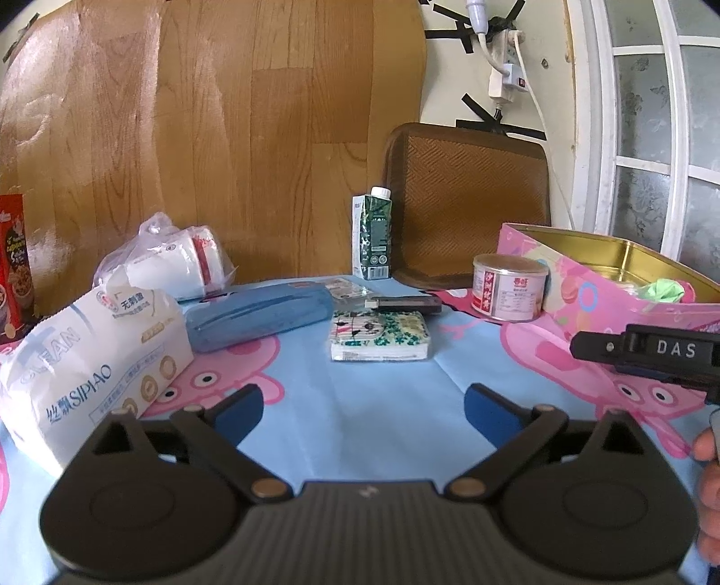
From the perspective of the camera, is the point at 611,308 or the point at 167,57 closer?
the point at 611,308

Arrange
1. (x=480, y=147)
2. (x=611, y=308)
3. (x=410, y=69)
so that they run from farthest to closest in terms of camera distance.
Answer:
(x=480, y=147)
(x=410, y=69)
(x=611, y=308)

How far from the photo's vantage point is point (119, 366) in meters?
0.156

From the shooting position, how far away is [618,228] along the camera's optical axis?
0.569 m

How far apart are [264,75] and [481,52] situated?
1.255ft

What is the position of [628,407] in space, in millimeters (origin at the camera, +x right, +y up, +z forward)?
(190, -71, 183)

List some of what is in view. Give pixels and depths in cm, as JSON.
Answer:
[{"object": "cartoon-pig tablecloth", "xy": [360, 414], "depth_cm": 19.6}, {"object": "bagged white roll", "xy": [175, 266], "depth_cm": 33.2}]

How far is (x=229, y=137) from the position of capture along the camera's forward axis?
1.305ft

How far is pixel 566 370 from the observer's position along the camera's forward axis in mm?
229

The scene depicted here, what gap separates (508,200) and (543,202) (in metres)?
0.102

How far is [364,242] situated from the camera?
45.2cm

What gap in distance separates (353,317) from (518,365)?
0.138 metres

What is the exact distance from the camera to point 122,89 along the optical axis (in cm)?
30.8

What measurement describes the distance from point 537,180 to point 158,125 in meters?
0.649

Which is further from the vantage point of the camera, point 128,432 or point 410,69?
point 410,69

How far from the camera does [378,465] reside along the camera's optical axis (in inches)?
6.25

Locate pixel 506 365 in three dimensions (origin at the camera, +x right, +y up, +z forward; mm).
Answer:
(107, -43, 243)

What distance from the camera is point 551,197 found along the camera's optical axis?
603 millimetres
